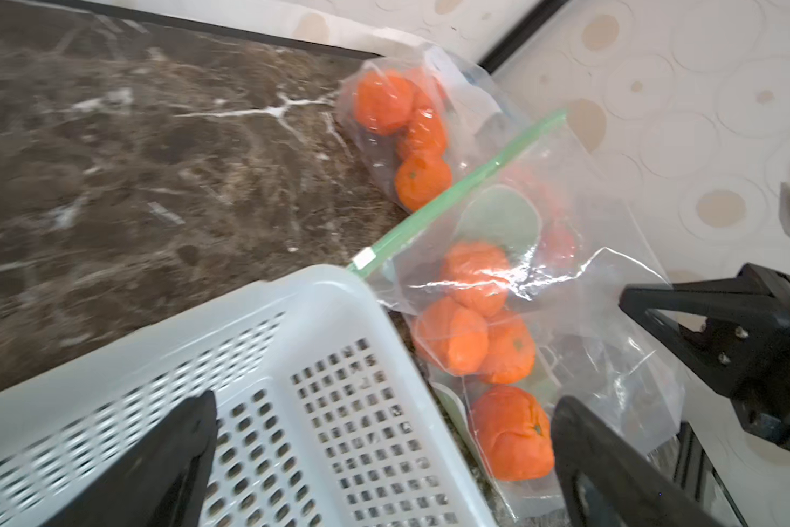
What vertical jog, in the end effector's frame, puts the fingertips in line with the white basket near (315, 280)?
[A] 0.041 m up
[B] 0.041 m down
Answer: B
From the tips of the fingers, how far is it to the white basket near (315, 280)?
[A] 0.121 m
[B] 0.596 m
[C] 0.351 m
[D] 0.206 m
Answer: A
